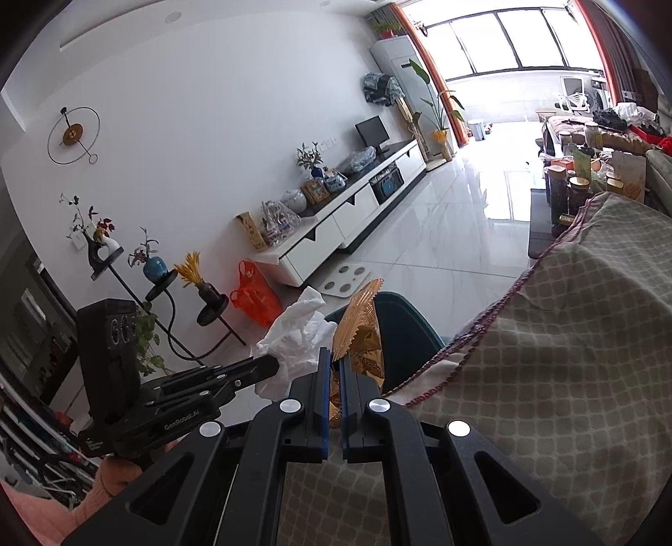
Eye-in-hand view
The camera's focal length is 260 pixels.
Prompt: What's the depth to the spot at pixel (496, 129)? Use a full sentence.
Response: The spot at pixel (496, 129) has a depth from the camera of 2.85 meters.

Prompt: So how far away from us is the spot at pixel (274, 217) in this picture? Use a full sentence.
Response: Seen from the camera, the spot at pixel (274, 217) lies at a depth of 1.63 meters.

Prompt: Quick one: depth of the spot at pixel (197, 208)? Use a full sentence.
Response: The distance from the camera to the spot at pixel (197, 208) comes out to 1.42 meters.

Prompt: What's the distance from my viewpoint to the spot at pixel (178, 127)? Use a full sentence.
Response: The spot at pixel (178, 127) appears at a camera distance of 1.22 meters.

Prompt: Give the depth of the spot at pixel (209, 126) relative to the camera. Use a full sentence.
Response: From the viewpoint of this photo, the spot at pixel (209, 126) is 1.36 meters away.

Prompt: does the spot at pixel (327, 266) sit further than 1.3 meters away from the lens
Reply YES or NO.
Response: YES.

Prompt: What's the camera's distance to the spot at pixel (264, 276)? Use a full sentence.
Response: From where the picture was taken, the spot at pixel (264, 276) is about 1.71 meters away.

